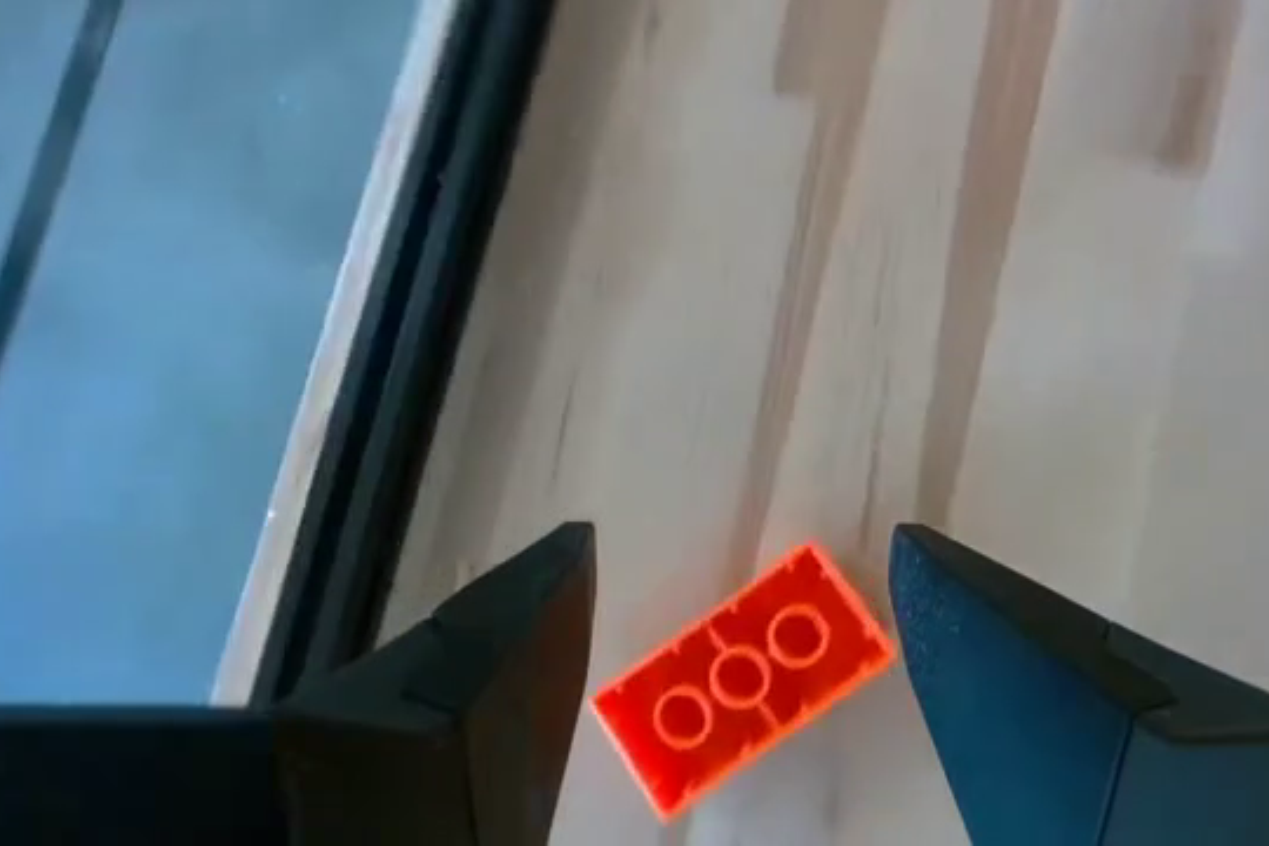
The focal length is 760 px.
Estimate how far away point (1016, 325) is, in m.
0.194
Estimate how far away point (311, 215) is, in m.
0.257
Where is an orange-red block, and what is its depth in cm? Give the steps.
Location: (788, 645)
Opposite edges: (625, 763), (856, 597)
Span in the image = sqrt((856 - 625)**2 + (763 - 597)**2) = 284 px
Physical span ~ 6.4 cm
Depth = focal length * physical span / span in the image = 760 * 6.4 / 284 = 17.1 cm
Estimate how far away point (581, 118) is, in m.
0.221
